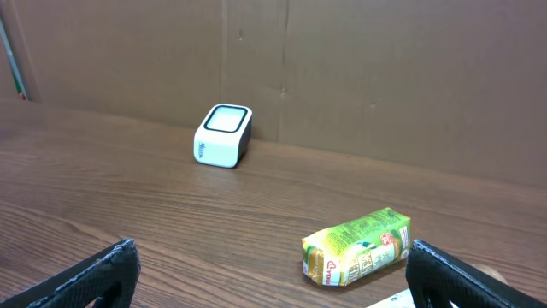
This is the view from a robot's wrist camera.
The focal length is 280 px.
Width of the packet at pixel (352,248) please.
Answer: 5.9 centimetres
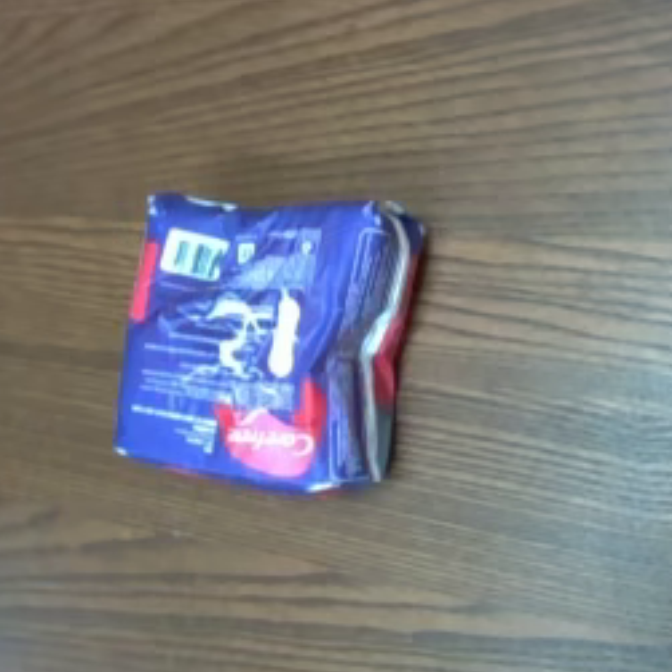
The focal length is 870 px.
Width of the purple packet at pixel (271,293) please.
Answer: 12.3 centimetres
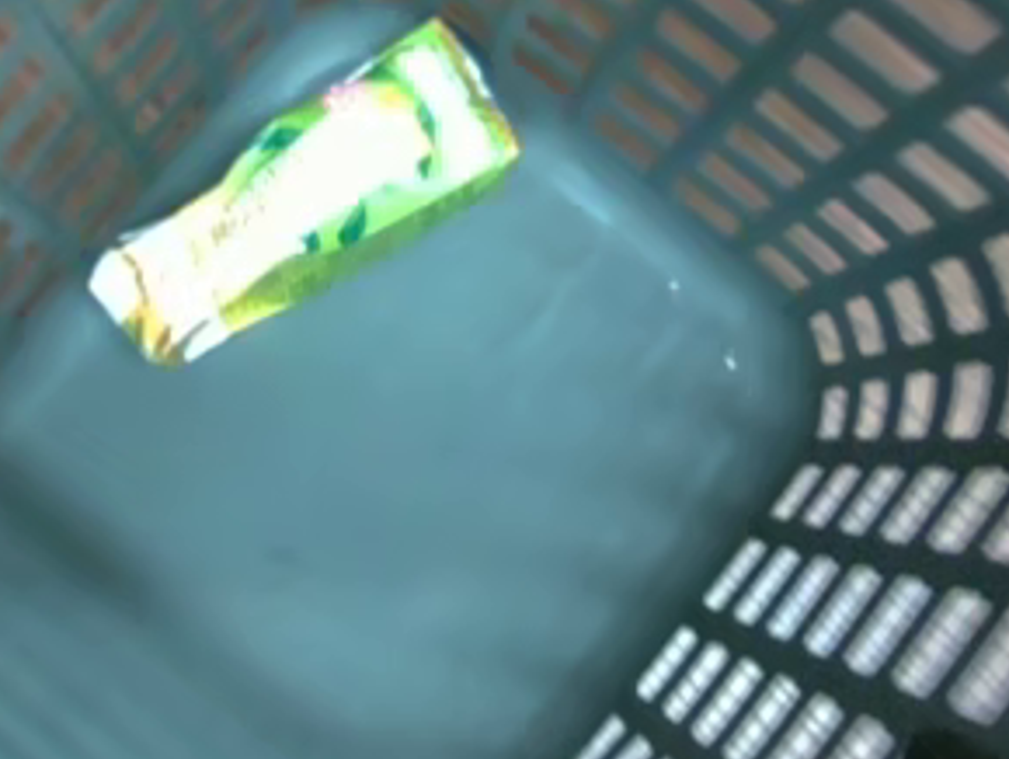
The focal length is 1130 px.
Width of the green packet at pixel (377,158) please.
Answer: 5.5 centimetres
